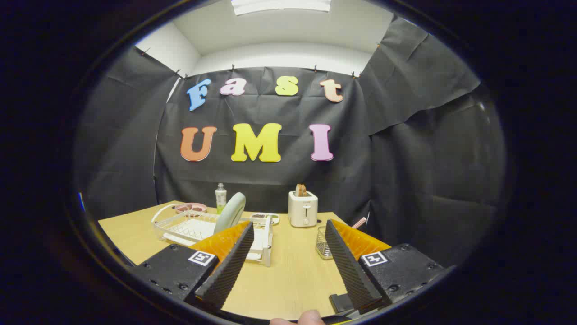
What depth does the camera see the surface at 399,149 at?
70.1 cm.
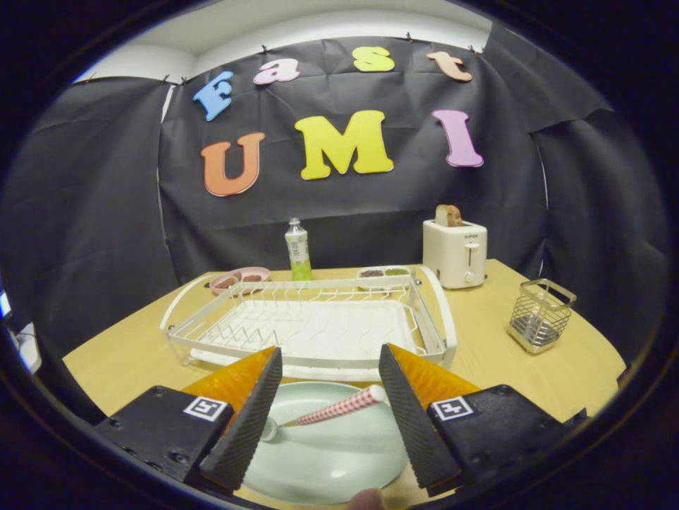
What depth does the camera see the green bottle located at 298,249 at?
61.2 cm.
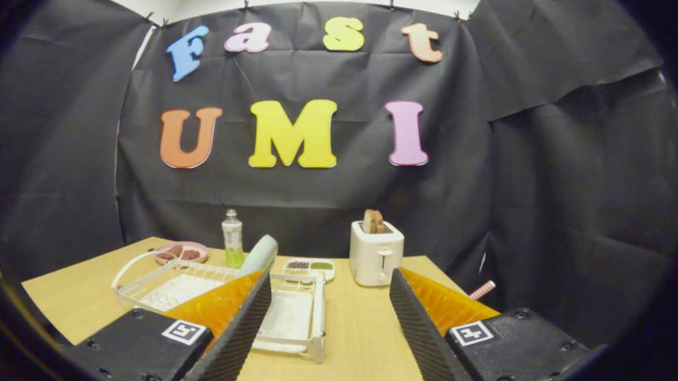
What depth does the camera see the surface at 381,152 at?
93.2 cm.
